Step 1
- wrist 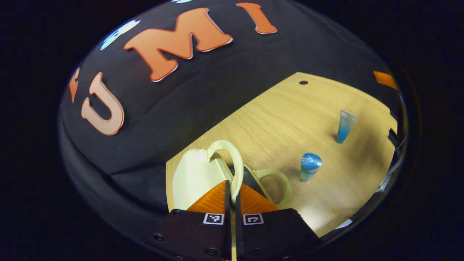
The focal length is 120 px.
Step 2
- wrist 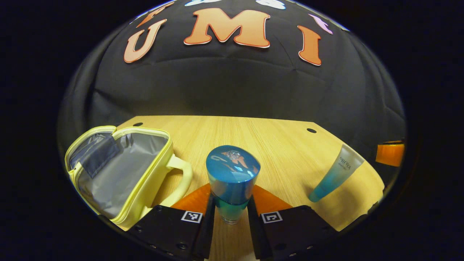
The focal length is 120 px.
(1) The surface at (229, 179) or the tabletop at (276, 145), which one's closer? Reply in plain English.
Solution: The surface at (229, 179) is the nearer one.
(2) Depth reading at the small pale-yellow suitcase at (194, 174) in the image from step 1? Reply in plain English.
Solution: Depth: 15 cm.
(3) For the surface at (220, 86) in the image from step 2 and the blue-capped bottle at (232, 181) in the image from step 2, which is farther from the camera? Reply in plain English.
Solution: I'd go with the surface at (220, 86) in the image from step 2.
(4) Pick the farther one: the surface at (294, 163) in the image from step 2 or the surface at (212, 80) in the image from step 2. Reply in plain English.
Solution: I think the surface at (212, 80) in the image from step 2.
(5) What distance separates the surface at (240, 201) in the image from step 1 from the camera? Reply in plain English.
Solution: It's about 8 cm away.
